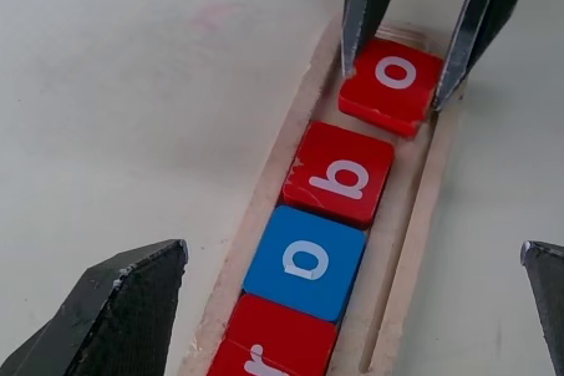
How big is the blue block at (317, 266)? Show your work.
True span ~ 3.1 cm
Edge pixels: (259, 245), (353, 279)
Span in the image = sqrt((353 - 259)**2 + (279 - 245)**2) = 100 px
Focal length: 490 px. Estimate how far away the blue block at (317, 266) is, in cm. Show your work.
Distance = focal length * true span / span in the image = 490 * 3.1 / 100 = 15.2 cm
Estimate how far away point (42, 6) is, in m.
0.21
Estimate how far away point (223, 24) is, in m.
0.20
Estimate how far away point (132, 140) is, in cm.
18.1
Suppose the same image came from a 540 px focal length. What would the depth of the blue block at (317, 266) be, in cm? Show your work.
Distance = focal length * true span / span in the image = 540 * 3.1 / 100 = 16.7 cm
